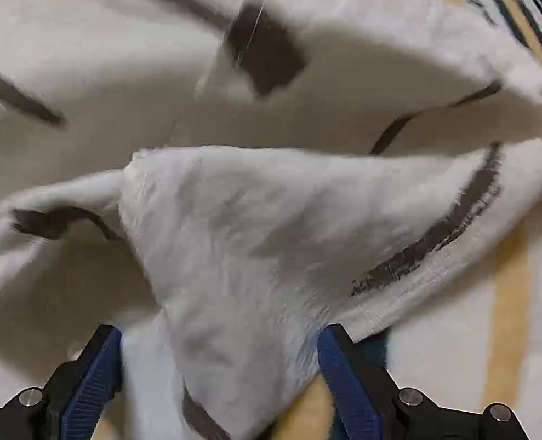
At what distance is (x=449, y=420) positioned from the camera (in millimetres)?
66

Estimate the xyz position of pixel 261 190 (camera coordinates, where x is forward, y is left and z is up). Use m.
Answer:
(0.096, 0.003, 0.008)

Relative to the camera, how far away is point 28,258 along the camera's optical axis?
0.09 meters

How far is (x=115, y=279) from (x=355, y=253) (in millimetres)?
88

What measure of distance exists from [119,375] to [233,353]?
4.2 centimetres

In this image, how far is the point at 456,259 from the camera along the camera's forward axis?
114 mm

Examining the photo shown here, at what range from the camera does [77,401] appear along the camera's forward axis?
0.06 metres

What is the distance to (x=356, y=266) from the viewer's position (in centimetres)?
11.1

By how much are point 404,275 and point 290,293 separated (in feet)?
0.14

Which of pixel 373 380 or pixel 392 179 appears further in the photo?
pixel 392 179

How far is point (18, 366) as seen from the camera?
103 mm

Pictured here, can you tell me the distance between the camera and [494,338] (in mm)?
113

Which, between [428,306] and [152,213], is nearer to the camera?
[152,213]

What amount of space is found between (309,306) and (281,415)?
0.04 m

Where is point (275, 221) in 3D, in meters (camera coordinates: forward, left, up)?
(0.099, -0.001, -0.001)

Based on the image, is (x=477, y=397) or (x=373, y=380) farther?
(x=477, y=397)

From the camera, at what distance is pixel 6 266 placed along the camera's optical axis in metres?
0.09

